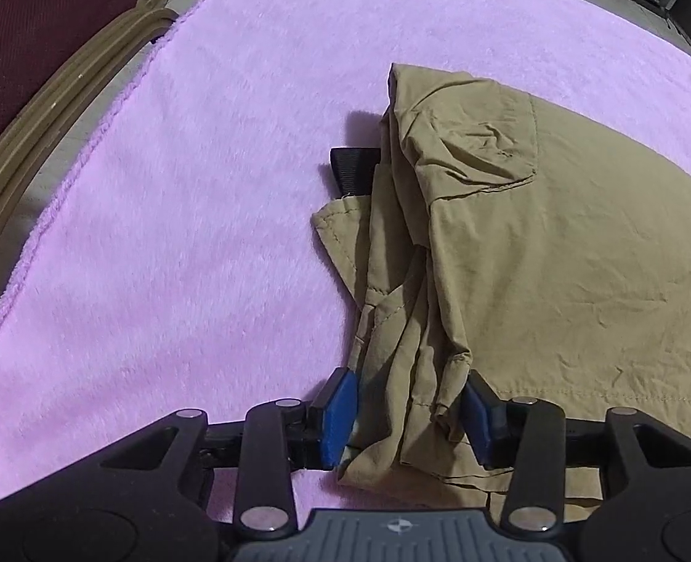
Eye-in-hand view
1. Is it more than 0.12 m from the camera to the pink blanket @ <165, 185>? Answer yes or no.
yes
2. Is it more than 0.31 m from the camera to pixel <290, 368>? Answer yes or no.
no
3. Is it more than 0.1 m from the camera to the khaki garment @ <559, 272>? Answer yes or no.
yes
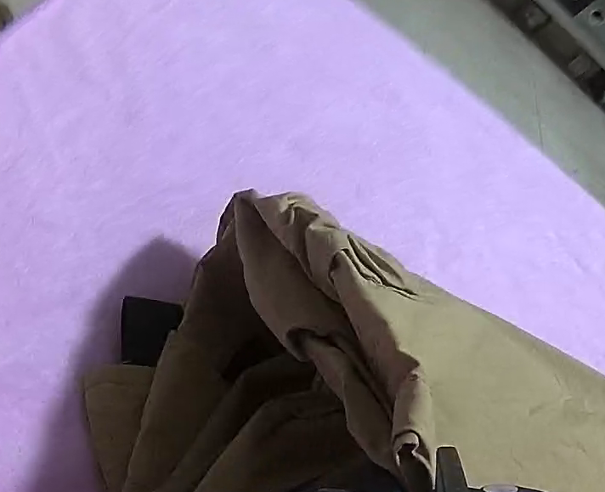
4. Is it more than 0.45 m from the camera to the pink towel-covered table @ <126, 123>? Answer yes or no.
no
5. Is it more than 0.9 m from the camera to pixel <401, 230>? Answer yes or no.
no
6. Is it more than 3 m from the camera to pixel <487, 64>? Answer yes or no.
no
